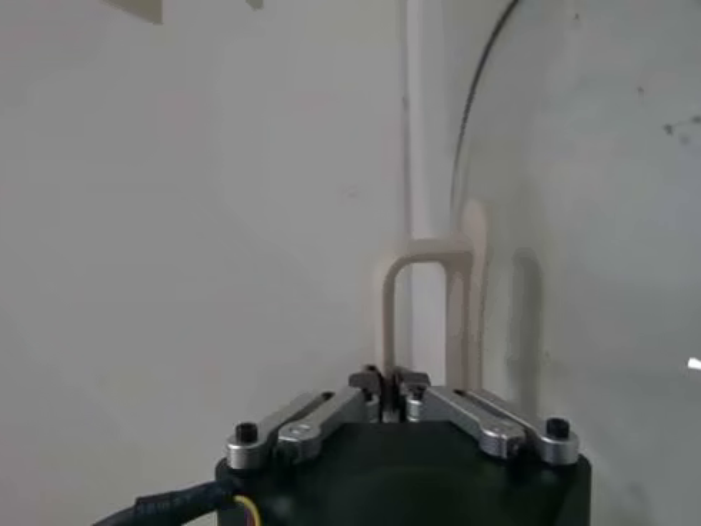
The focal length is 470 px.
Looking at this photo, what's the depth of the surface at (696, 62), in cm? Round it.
The camera is 13 centimetres from the surface at (696, 62).
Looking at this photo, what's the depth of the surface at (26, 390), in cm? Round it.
The camera is 65 centimetres from the surface at (26, 390).
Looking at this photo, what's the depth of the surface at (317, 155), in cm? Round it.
The camera is 59 centimetres from the surface at (317, 155).
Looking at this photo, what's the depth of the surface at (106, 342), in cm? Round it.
The camera is 64 centimetres from the surface at (106, 342).
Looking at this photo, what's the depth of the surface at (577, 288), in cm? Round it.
The camera is 20 centimetres from the surface at (577, 288).
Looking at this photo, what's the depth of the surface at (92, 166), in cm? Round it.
The camera is 58 centimetres from the surface at (92, 166).
